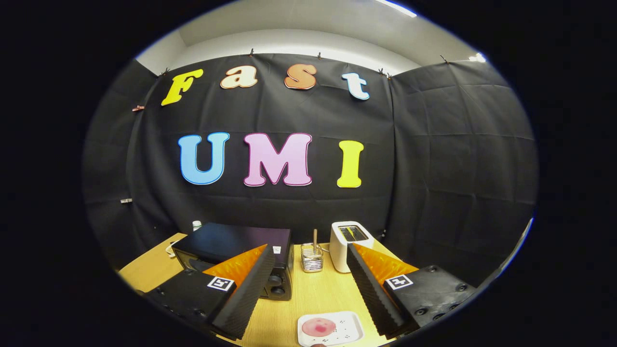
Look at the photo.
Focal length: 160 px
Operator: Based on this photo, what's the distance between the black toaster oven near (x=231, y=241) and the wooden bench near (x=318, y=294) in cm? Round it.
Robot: 32 cm.
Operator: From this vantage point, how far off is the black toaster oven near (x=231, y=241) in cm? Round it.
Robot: 37 cm.
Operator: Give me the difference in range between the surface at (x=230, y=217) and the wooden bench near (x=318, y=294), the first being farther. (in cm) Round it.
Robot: 41 cm.
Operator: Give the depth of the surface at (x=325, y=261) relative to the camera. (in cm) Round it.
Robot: 56 cm.
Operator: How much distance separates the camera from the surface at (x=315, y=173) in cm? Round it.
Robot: 87 cm.
